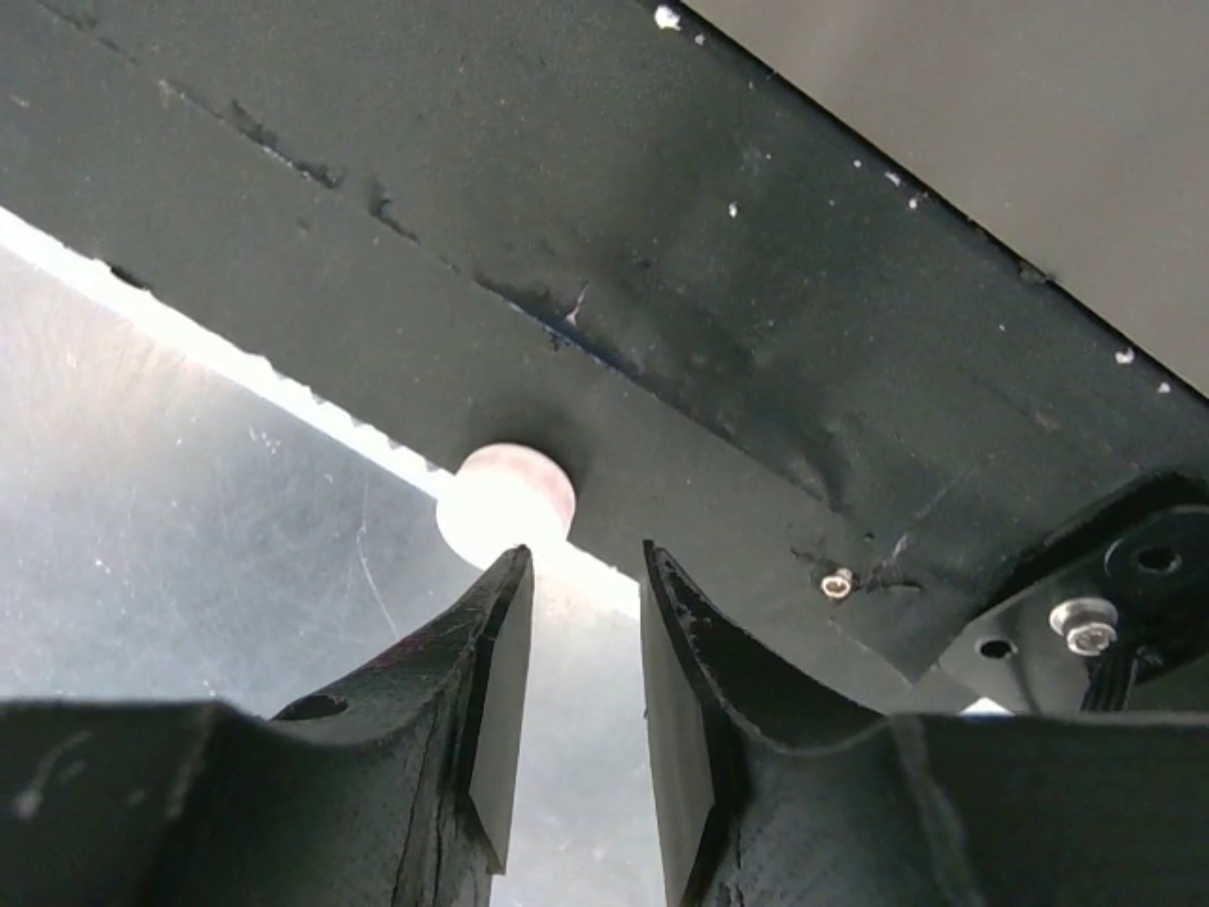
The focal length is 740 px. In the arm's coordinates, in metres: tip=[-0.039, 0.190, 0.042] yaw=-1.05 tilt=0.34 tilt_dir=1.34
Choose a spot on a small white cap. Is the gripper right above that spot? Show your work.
Small white cap: pixel (510, 499)
Where the gripper would land: (621, 470)
Offset right in the image ≈ -0.022 m
Offset up in the image ≈ -0.001 m
Image right, in the arm's axes = (cos(yaw), sin(yaw)) = (cos(-1.05), sin(-1.05)) = (0.498, -0.867)
Image up, in the arm's axes = (-sin(yaw), cos(yaw)) = (0.867, 0.498)
Move = offset right × image right + offset up × image up = -0.022 × (0.498, -0.867) + (-0.001) × (0.867, 0.498) = (-0.012, 0.019) m
Goal = tip + move = (-0.039, 0.190) + (-0.012, 0.019) = (-0.051, 0.209) m
Distance to move = √((-0.012)² + 0.019²) = 0.022 m
Lined up (within 0.02 m)? 0.022 ≥ 0.02, so no
